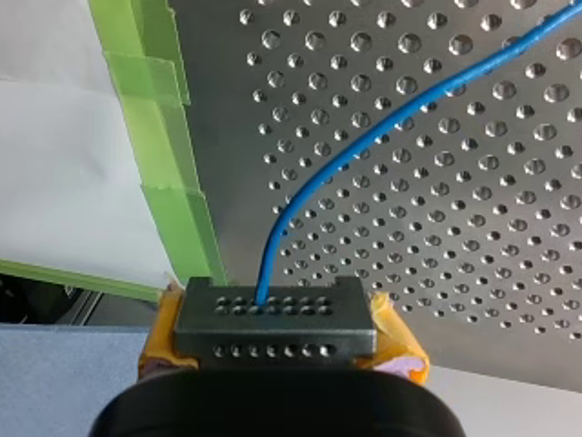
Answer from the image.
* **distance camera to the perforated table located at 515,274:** 31.9 centimetres
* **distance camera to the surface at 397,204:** 30.4 centimetres
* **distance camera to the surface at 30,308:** 91.2 centimetres
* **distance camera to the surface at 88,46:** 28.0 centimetres
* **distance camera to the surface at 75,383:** 49.9 centimetres
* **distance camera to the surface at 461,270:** 33.0 centimetres
